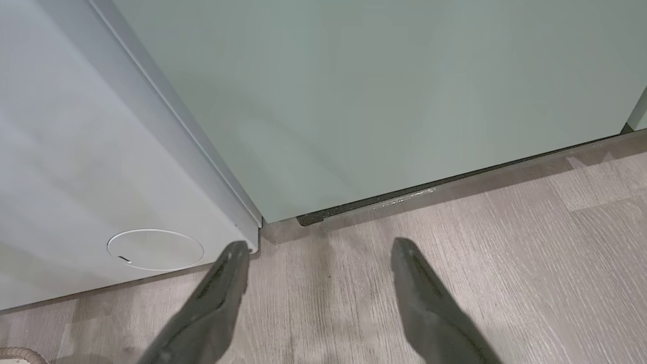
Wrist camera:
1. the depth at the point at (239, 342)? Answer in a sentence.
I'd say 43.6 cm.
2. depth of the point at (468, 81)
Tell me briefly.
About 30.2 cm from the camera.
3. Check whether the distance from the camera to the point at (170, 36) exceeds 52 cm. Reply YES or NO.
NO.
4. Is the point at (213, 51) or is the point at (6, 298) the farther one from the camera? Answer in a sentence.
That's the point at (6, 298).
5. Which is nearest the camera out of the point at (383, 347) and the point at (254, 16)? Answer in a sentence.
Pretty sure it's the point at (254, 16).
